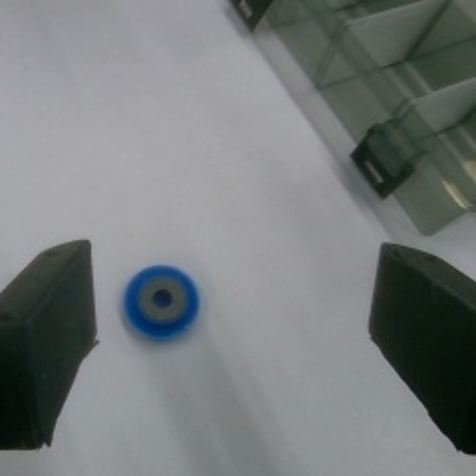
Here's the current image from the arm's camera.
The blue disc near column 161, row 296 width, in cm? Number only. 3
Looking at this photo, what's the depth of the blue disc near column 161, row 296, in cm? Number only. 17
